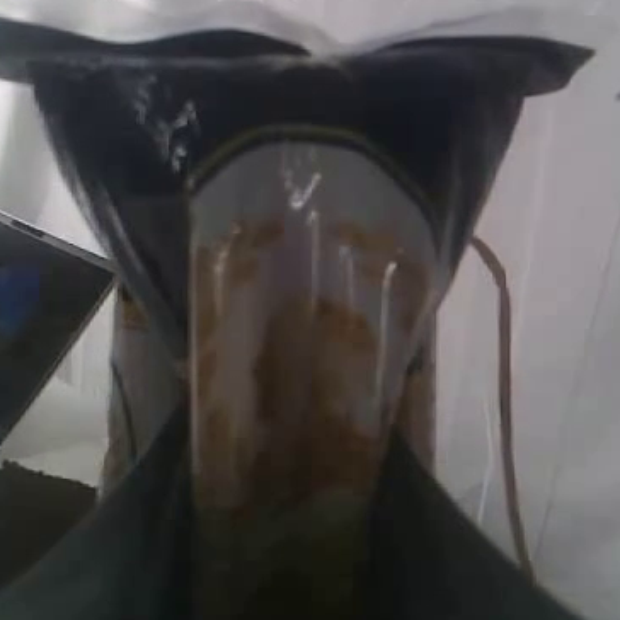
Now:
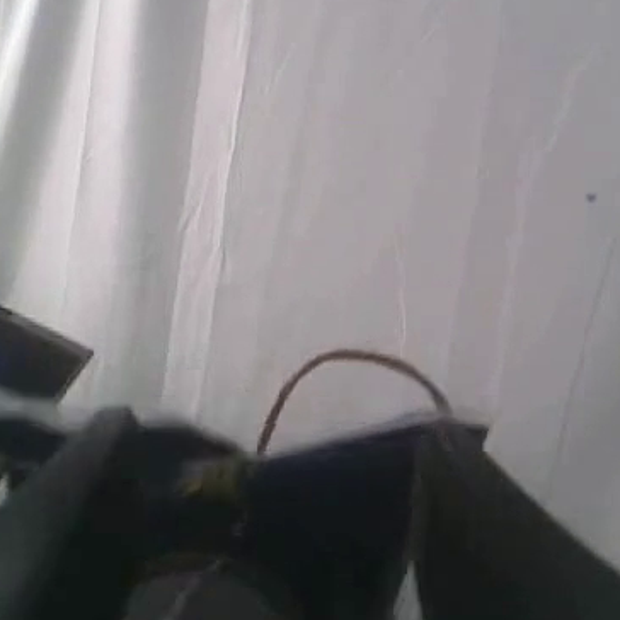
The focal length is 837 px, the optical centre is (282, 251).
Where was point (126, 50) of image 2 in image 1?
out of view
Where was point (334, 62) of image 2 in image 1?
out of view
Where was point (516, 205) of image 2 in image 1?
[546, 105]
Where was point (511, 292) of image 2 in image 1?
[541, 193]
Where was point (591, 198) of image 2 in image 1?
out of view
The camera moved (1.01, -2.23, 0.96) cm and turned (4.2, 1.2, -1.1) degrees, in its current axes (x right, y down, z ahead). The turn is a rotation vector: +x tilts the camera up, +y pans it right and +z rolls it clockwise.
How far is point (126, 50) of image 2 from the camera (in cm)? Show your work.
In image 1: out of view, so can't triangulate
Depth ≈ 85.3 cm
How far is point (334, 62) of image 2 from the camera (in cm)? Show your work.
In image 1: out of view, so can't triangulate
Depth ≈ 68.6 cm
